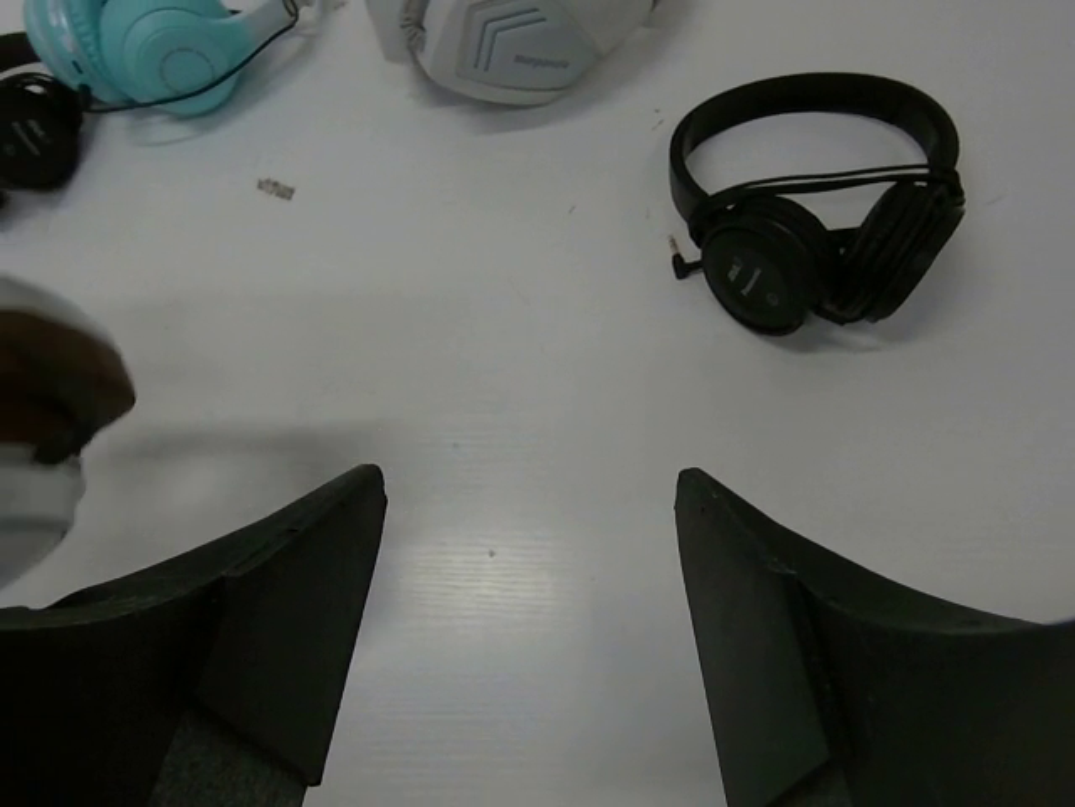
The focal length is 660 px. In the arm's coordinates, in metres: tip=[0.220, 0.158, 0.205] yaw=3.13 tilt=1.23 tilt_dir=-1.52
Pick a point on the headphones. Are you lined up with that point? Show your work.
Headphones: at (775, 268)
Spot straight below the gripper: (610, 569)
Gap right in the picture ≈ 0.086 m
Gap up in the picture ≈ 0.133 m
Picture right, in the arm's axes = (cos(yaw), sin(yaw)) = (cos(3.13), sin(3.13)) = (-1.000, 0.012)
Picture up, in the arm's axes = (-sin(yaw), cos(yaw)) = (-0.012, -1.000)
Move = gap right · picture right + gap up · picture up = 0.086 · (-1.000, 0.012) + 0.133 · (-0.012, -1.000) = (-0.088, -0.132) m
Goal = tip + move = (0.220, 0.158) + (-0.088, -0.132) = (0.132, 0.026) m
Distance to move = √((-0.088)² + (-0.132)²) = 0.159 m
Lined up (within 0.02 m)? 0.159 ≥ 0.02, so no
